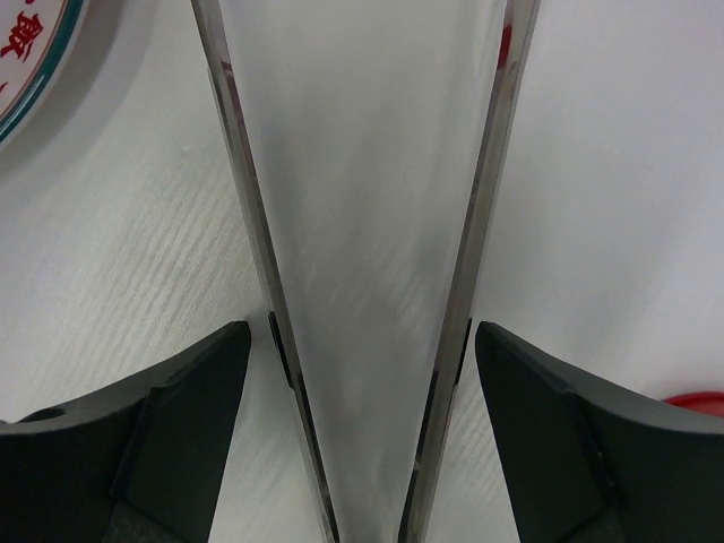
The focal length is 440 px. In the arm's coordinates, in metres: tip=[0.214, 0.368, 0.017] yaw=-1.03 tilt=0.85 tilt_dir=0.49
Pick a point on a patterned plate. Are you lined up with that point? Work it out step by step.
Patterned plate: pixel (39, 28)
Going straight down, the gripper lands at: (360, 331)
Gap right in the image ≈ -0.093 m
Gap up in the image ≈ 0.092 m
Image right, in the arm's axes = (cos(yaw), sin(yaw)) = (cos(-1.03), sin(-1.03)) = (0.515, -0.857)
Image up, in the arm's axes = (-sin(yaw), cos(yaw)) = (0.857, 0.515)
Move = gap right · image right + gap up · image up = -0.093 · (0.515, -0.857) + 0.092 · (0.857, 0.515) = (0.031, 0.127) m
New position = tip + move = (0.214, 0.368) + (0.031, 0.127) = (0.245, 0.495) m
Length of the move = √(0.031² + 0.127²) = 0.131 m
Lined up (within 0.02 m)? 0.131 ≥ 0.02, so no
